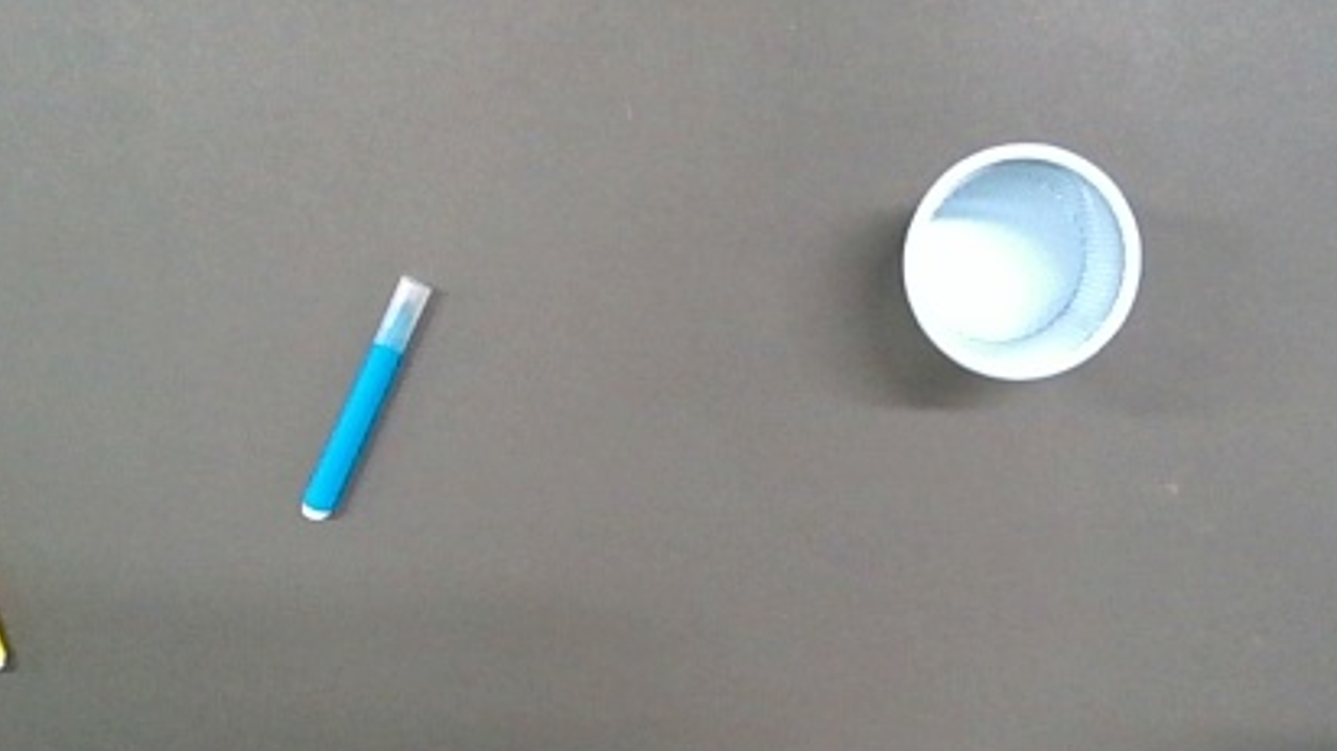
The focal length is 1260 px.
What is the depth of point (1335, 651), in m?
0.60
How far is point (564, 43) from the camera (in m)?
0.58
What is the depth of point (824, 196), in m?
0.58
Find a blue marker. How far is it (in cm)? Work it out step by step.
Pixel: (385, 355)
Endpoints: (312, 517), (418, 283)
Apparent size = sqrt((418 - 312)^2 + (517 - 283)^2) = 257 px
True size ≈ 13.1 cm
Depth = focal length * true size / apparent size = 1260 * 13.1 / 257 = 64.2 cm
